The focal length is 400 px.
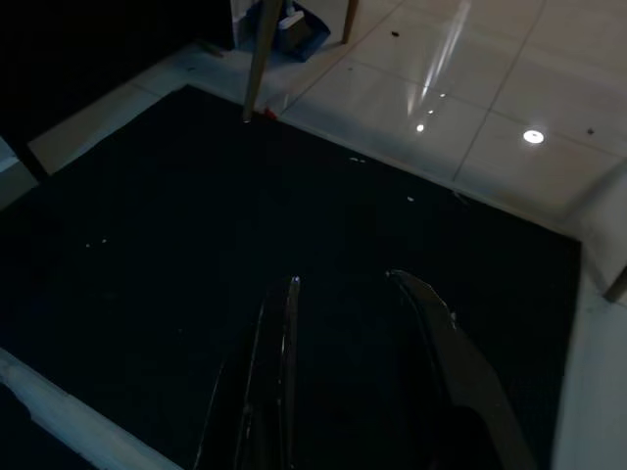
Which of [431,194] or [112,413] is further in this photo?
[431,194]

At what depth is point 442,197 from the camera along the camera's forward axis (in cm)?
105.2

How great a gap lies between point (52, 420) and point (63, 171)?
2.026ft

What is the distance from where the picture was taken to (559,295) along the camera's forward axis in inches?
35.61

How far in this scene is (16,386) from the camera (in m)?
0.74

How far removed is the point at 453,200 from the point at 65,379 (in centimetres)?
95.2

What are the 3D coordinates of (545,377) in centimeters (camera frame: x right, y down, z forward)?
(46.0, 29.4, 79.8)

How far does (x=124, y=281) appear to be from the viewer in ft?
2.85

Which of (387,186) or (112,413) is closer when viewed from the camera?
(112,413)

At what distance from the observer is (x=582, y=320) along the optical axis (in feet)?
2.87

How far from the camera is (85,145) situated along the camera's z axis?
110.2 centimetres

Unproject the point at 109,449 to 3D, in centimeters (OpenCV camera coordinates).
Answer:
(-35.1, 37.8, 68.7)

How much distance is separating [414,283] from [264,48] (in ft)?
3.42

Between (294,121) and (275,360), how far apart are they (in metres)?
1.19

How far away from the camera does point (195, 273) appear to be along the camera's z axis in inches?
34.85

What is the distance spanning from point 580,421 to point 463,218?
48.1cm

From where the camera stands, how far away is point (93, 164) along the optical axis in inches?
41.84

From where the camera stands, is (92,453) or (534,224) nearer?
(92,453)

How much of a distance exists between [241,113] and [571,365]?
41.56 inches

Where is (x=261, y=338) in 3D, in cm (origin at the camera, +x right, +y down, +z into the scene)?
(-1.0, 2.1, 7.8)

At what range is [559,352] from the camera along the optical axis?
829 mm
